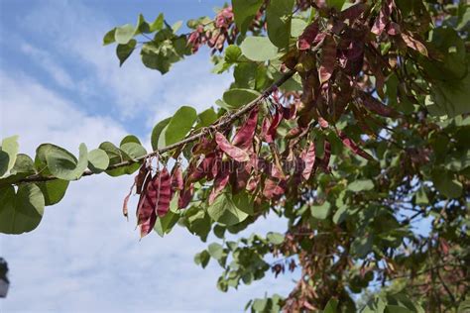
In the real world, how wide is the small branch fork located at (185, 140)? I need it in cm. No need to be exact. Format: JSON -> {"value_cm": 1}
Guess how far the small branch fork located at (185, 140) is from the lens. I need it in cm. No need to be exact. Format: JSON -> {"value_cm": 150}
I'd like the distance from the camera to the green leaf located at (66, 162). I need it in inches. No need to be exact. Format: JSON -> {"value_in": 56}
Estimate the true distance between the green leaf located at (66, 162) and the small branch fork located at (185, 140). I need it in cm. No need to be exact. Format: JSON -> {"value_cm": 22}
